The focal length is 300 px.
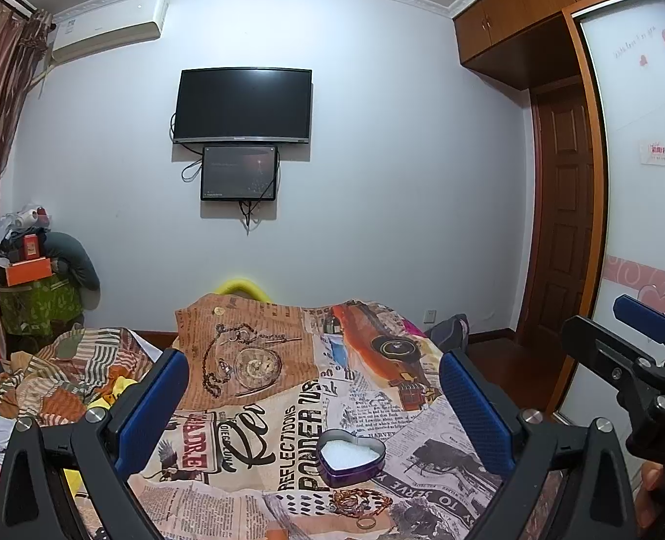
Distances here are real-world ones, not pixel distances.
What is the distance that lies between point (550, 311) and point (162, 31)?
10.386ft

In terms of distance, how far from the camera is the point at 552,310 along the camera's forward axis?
5.582 ft

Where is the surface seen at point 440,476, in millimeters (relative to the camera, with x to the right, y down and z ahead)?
(152, 281, 318)

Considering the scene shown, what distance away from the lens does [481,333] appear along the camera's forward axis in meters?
2.113

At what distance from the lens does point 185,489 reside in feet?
0.892

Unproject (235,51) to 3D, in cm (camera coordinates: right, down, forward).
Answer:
(-53.7, -125.6, 131.1)

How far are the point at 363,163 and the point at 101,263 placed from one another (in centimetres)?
164.7

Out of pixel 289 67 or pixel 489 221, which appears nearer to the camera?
pixel 289 67

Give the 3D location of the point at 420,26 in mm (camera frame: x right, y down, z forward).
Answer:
(646, -1675, 1495)

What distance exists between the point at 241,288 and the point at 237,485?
133.6cm

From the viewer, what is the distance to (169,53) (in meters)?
1.213

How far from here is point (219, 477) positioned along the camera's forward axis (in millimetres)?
323

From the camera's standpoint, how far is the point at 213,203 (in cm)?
148.3

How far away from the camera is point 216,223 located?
1.508 meters

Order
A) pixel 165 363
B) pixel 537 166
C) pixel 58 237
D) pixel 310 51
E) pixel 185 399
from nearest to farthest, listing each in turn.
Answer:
pixel 165 363 → pixel 185 399 → pixel 58 237 → pixel 310 51 → pixel 537 166

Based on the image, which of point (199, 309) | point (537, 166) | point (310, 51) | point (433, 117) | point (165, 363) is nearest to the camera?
point (165, 363)

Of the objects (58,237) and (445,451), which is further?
(58,237)

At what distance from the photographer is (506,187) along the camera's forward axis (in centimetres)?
188.5

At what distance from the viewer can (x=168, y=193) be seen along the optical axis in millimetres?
1410

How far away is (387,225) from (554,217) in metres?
1.273

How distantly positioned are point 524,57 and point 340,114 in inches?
52.09

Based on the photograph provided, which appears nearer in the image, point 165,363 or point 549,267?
point 165,363

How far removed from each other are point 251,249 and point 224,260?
0.161 m
